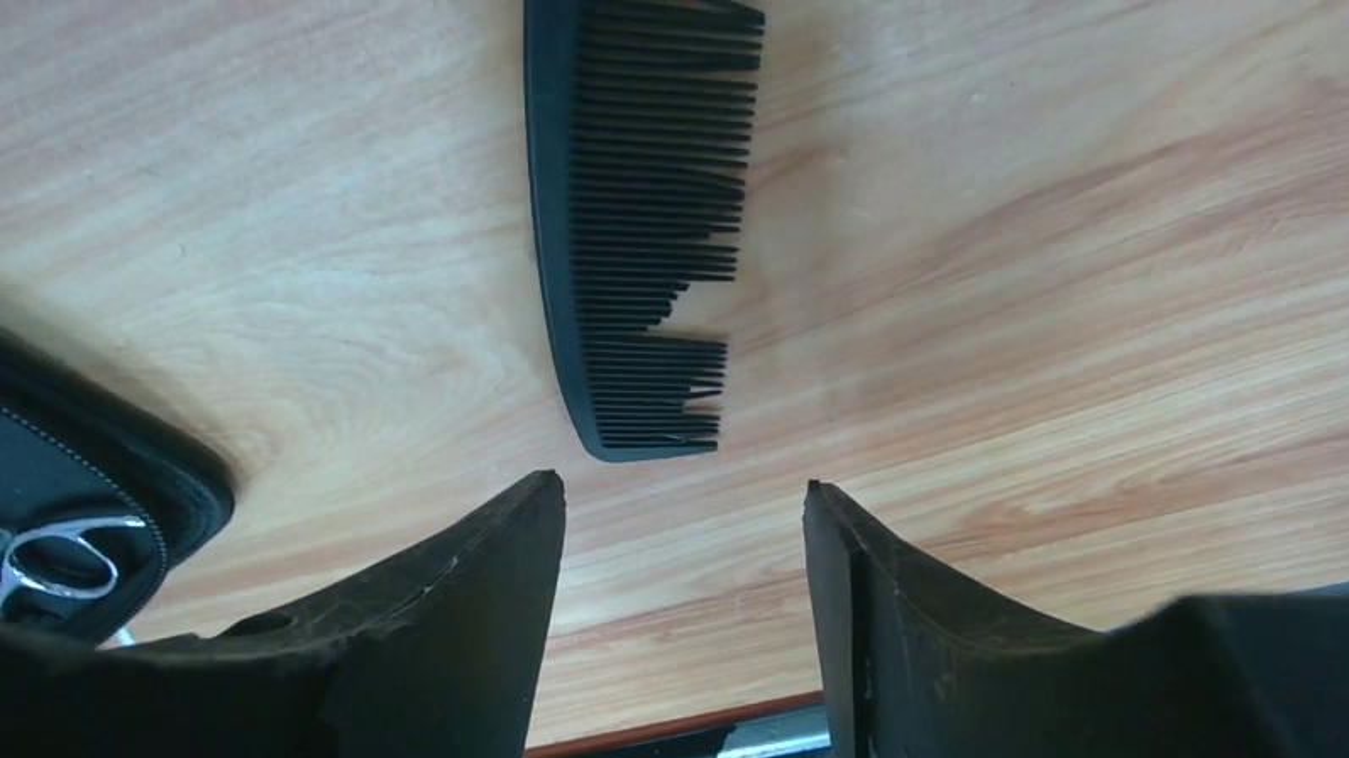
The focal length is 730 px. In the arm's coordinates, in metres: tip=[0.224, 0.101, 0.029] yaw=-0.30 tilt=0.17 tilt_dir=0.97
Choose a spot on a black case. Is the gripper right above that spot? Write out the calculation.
Black case: at (97, 461)
Going straight down, the gripper lands at: (680, 437)
Gap right in the picture ~ -0.115 m
Gap up in the picture ~ 0.012 m, after correcting for the viewing angle (in raw pixels, the point is below the landing spot)
Picture right, in the arm's axes = (cos(yaw), sin(yaw)) = (cos(-0.30), sin(-0.30)) = (0.955, -0.296)
Picture up, in the arm's axes = (-sin(yaw), cos(yaw)) = (0.296, 0.955)
Move = gap right * picture right + gap up * picture up = -0.115 * (0.955, -0.296) + 0.012 * (0.296, 0.955) = (-0.106, 0.045) m
Goal = tip + move = (0.224, 0.101) + (-0.106, 0.045) = (0.118, 0.146) m
Distance to move = sqrt((-0.106)**2 + 0.045**2) = 0.115 m
Lined up (within 0.02 m)? 0.115 >= 0.02, so no
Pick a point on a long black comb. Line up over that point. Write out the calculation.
Long black comb: at (640, 105)
Going straight down, the gripper lands at: (680, 437)
Gap right in the picture ~ -0.004 m
Gap up in the picture ~ 0.072 m
Picture right, in the arm's axes = (cos(yaw), sin(yaw)) = (cos(-0.30), sin(-0.30)) = (0.955, -0.296)
Picture up, in the arm's axes = (-sin(yaw), cos(yaw)) = (0.296, 0.955)
Move = gap right * picture right + gap up * picture up = -0.004 * (0.955, -0.296) + 0.072 * (0.296, 0.955) = (0.017, 0.070) m
Goal = tip + move = (0.224, 0.101) + (0.017, 0.070) = (0.241, 0.171) m
Distance to move = sqrt(0.017**2 + 0.070**2) = 0.072 m
Lined up before moving (within 0.02 m)? 0.072 >= 0.02, so no
